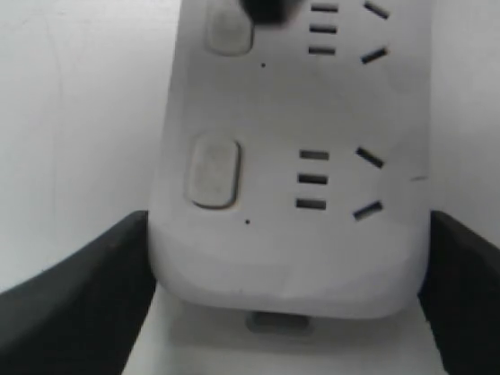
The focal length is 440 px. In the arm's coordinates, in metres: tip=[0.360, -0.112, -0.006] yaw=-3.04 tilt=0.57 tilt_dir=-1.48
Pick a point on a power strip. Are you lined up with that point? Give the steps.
Power strip: at (287, 253)
Spot straight below the gripper: (291, 261)
Error right in the picture ≈ -0.001 m
Error up in the picture ≈ 0.003 m
Picture right, in the arm's axes = (cos(yaw), sin(yaw)) = (cos(-3.04), sin(-3.04)) = (-0.995, -0.101)
Picture up, in the arm's axes = (-sin(yaw), cos(yaw)) = (0.101, -0.995)
Move = error right × picture right + error up × picture up = -0.001 × (-0.995, -0.101) + 0.003 × (0.101, -0.995) = (0.001, -0.003) m
New position = tip + move = (0.360, -0.112) + (0.001, -0.003) = (0.361, -0.115) m
Distance to move = √(0.001² + (-0.003)²) = 0.003 m
Lined up (within 0.02 m)? 0.003 < 0.02, so yes
